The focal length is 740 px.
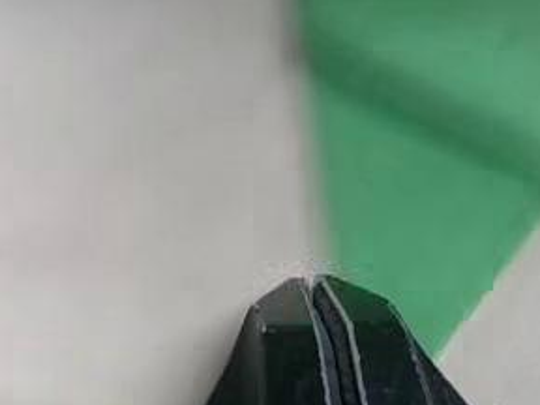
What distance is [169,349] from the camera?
95 millimetres

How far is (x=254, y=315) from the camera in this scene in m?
0.083

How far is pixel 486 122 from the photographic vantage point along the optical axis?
115mm

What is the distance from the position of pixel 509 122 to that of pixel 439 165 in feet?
0.049

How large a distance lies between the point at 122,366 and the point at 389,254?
3.8 cm

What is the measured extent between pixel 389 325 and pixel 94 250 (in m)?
0.046

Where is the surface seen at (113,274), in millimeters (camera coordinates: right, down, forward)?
(-22, 10, 101)

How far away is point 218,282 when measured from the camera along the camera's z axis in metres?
0.101

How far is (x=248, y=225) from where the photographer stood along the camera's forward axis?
0.106 m

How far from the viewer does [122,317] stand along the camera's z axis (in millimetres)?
98

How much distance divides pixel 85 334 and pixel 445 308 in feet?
0.156

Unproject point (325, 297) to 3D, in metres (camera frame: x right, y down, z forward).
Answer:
(0.007, 0.011, 0.088)

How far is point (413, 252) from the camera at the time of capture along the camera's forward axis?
0.329 ft

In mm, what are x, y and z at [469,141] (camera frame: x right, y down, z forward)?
(30, -9, 113)

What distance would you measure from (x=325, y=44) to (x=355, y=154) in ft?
0.074

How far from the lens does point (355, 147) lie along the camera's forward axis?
11.3 centimetres

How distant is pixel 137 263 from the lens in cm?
10.2
